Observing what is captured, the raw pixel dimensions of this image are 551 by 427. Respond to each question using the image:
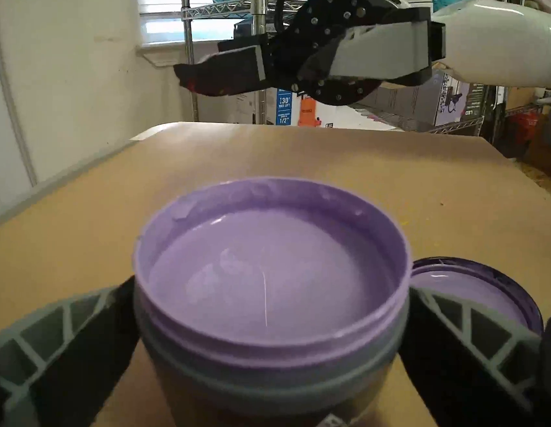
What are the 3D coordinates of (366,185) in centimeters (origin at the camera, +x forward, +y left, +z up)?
(28.7, -8.4, 2.5)

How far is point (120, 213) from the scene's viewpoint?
0.23m

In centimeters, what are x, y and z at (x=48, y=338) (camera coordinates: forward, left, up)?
(6.4, 5.1, -2.9)

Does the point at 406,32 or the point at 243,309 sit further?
the point at 406,32

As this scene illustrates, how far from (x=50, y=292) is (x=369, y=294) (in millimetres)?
166

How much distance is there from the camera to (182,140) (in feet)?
1.29

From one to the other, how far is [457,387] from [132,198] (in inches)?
9.91

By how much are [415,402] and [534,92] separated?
2.43 metres

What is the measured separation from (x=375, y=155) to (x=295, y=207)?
0.28 meters

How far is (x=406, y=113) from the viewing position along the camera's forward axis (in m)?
1.23

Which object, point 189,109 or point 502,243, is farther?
point 189,109

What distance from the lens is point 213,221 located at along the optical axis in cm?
10.2

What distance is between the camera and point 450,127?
47.86 inches

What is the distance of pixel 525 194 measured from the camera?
0.28 meters

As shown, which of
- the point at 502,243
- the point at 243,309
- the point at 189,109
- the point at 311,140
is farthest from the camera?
the point at 189,109

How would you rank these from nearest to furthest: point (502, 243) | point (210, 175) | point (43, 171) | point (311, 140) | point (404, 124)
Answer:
1. point (502, 243)
2. point (210, 175)
3. point (311, 140)
4. point (43, 171)
5. point (404, 124)

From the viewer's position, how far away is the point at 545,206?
0.842ft

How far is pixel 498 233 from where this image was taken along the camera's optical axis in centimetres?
21.8

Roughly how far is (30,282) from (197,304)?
147 mm

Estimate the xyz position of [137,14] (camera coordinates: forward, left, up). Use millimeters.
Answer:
(859, 418, 602)

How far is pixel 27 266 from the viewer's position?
0.567 ft

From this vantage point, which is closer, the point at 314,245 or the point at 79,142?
the point at 314,245

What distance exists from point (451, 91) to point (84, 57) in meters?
1.26
